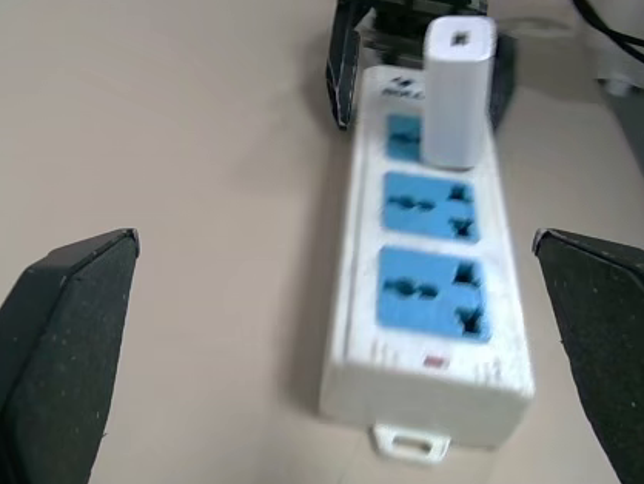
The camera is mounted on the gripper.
Along the camera's viewing axis, the point at [382, 201] is 8 inches out.
The point at [288, 23] appears at a camera distance of 14 inches.
Depth-wise, of the point at [606, 341] and the point at [204, 364], the nearer is the point at [606, 341].
Measured from the camera, the closer of the point at [449, 187] and the point at [442, 433] is the point at [442, 433].
